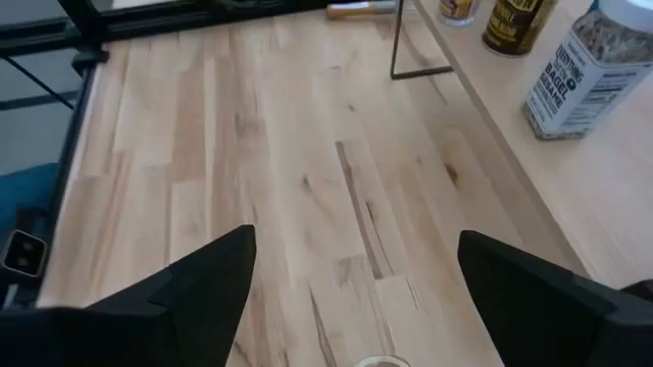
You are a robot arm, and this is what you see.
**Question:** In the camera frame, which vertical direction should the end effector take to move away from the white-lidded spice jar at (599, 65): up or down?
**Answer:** down

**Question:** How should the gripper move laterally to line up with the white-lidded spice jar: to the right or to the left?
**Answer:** right

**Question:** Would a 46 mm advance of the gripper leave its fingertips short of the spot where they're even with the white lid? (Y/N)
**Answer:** Y

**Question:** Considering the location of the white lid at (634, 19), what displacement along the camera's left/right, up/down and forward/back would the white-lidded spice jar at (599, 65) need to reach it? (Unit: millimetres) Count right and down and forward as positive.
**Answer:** 1, -17, -21

